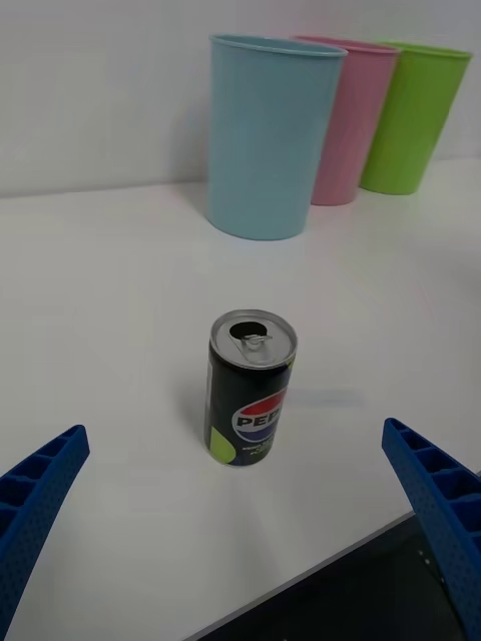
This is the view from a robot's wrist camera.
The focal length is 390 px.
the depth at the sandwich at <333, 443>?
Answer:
Not in view
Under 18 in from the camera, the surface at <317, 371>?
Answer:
Yes
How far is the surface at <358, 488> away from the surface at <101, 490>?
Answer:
6.9 in
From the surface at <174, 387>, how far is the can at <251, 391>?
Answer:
4.8 in
